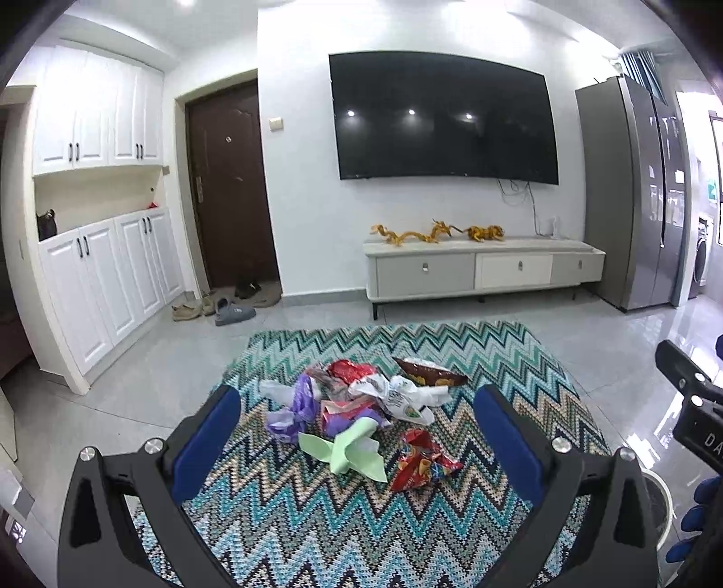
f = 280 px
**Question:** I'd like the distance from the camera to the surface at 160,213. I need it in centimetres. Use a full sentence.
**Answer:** Measured from the camera, the surface at 160,213 is 188.5 cm away.

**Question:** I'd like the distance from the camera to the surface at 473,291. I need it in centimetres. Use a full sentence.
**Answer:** Measured from the camera, the surface at 473,291 is 160.1 cm away.

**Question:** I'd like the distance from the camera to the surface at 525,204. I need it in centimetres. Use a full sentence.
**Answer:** Measured from the camera, the surface at 525,204 is 163.0 cm away.

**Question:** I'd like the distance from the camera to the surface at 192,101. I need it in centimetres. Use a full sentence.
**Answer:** Measured from the camera, the surface at 192,101 is 176.5 cm away.

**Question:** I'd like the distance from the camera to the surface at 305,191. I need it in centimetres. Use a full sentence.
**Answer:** Measured from the camera, the surface at 305,191 is 162.5 cm away.

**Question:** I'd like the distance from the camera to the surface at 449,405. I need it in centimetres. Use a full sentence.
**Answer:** Measured from the camera, the surface at 449,405 is 34.9 cm away.

